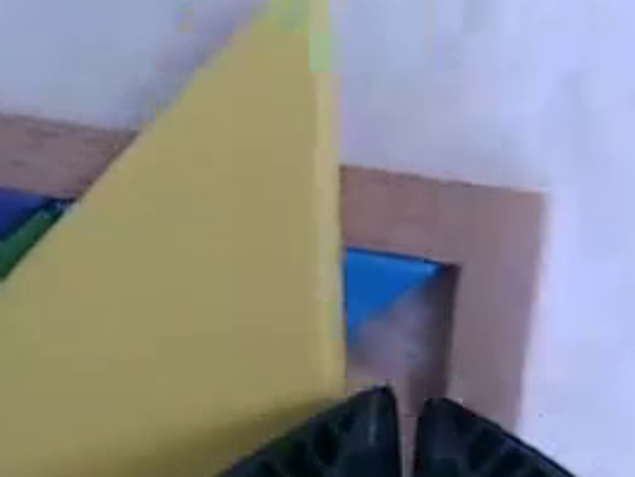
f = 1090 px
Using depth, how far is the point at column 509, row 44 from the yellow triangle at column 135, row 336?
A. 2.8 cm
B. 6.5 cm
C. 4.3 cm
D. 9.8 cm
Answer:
B. 6.5 cm
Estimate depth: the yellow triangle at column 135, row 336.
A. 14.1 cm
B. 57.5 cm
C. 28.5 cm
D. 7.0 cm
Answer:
A. 14.1 cm
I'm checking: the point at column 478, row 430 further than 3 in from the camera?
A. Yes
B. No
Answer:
A. Yes
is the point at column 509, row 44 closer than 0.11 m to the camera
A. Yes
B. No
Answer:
B. No
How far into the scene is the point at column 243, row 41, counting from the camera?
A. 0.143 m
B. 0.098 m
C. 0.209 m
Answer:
A. 0.143 m
